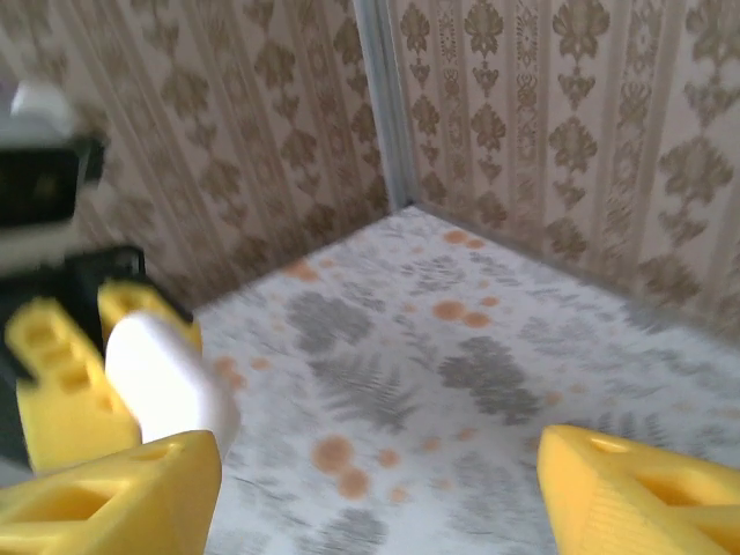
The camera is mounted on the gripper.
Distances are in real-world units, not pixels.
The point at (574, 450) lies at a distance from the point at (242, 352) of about 57.0 centimeters.
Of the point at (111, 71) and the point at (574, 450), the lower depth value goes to the point at (574, 450).
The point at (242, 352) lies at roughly 60.3 centimeters from the camera.
